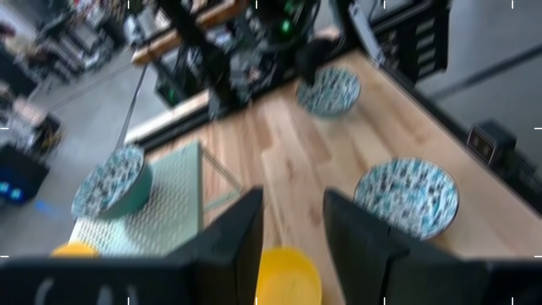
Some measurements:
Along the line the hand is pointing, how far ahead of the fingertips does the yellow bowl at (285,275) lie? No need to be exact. 9 in
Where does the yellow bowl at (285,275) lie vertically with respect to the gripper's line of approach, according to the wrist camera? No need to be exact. down: 10 in
